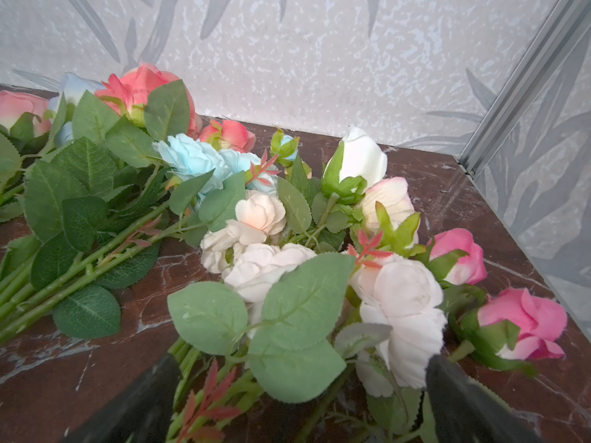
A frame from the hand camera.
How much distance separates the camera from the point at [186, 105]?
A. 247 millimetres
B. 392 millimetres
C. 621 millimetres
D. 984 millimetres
A
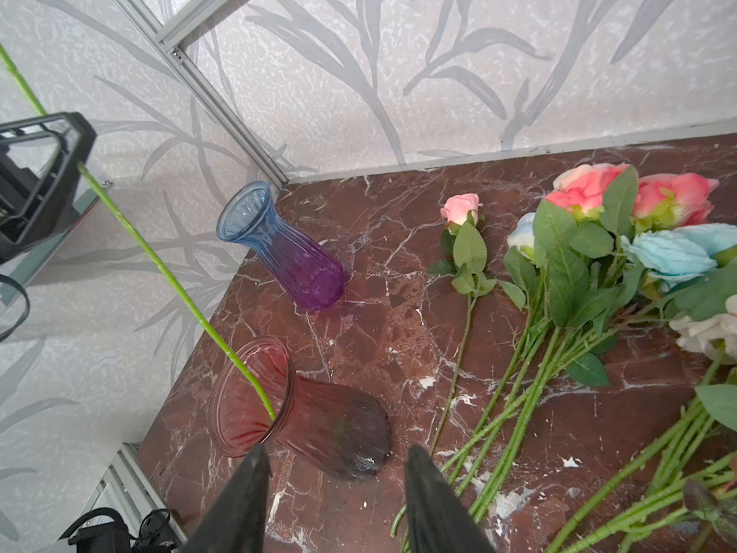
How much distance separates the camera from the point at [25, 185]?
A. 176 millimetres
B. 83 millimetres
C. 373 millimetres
A
